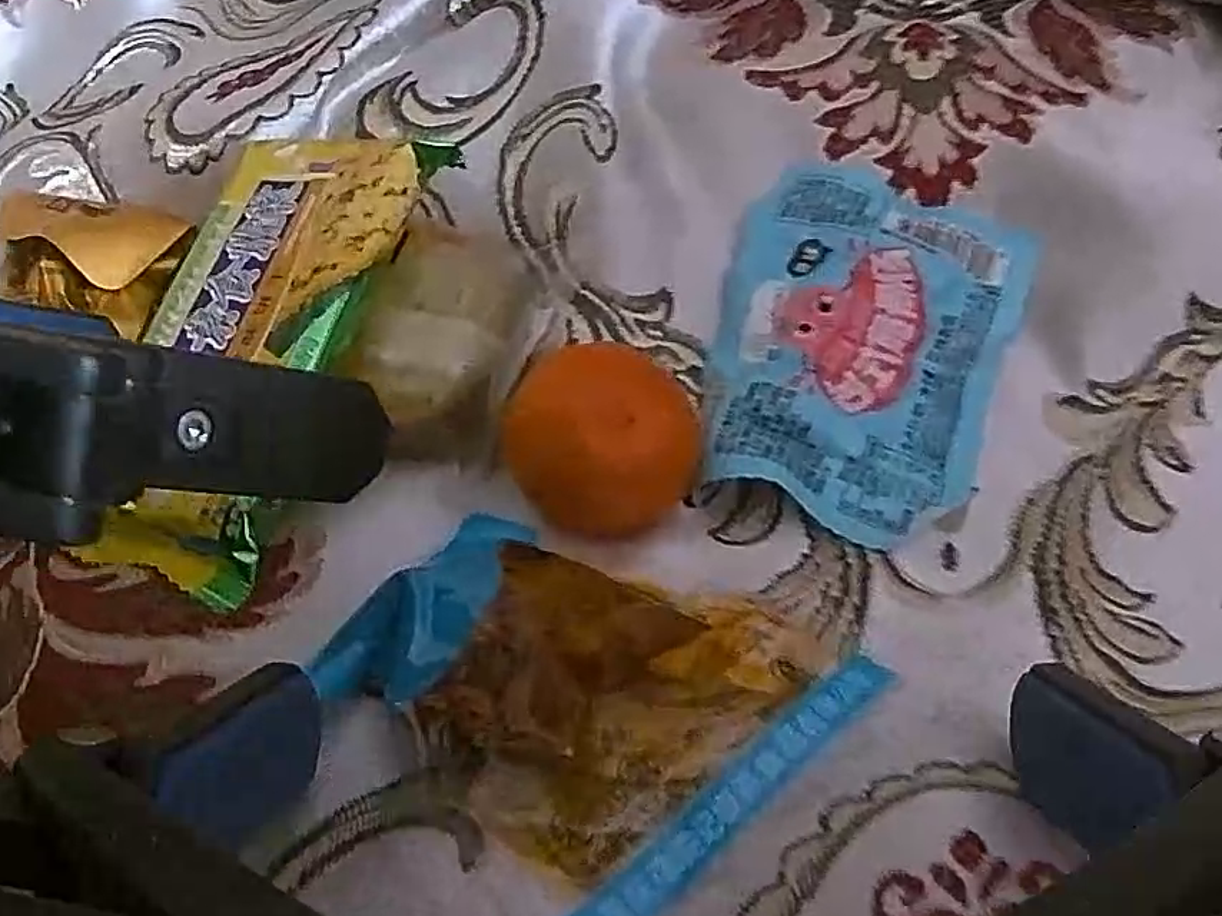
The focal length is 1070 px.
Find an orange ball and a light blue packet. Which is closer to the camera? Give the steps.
Orange ball: at (600, 440), depth: about 19.4 cm
Light blue packet: at (870, 311), depth: about 22.4 cm
Depths: 19.4 < 22.4
Closer: orange ball
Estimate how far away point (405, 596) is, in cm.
16.1
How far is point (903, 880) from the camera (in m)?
0.128
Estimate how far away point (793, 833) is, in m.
0.144
